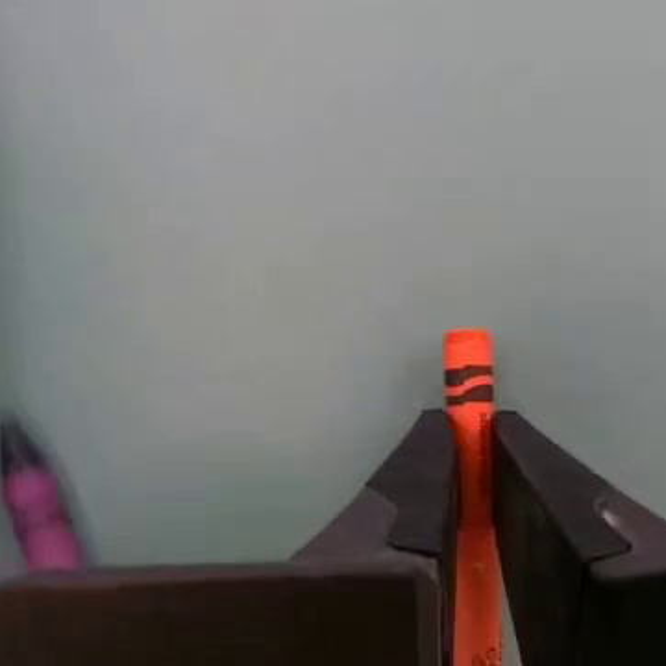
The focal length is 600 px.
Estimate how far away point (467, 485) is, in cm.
9.9
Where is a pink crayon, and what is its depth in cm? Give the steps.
Position in the image: (39, 515)
Endpoints: (6, 505), (60, 487)
Size in the image = sqrt((60 - 6)^2 + (505 - 487)^2) = 57 px
Physical size: about 1.0 cm
Depth = focal length * physical size / size in the image = 600 * 1.0 / 57 = 10.5 cm
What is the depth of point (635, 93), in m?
0.134
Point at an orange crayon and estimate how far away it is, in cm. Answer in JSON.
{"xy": [467, 435], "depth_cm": 9.9}
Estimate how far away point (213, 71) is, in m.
0.130
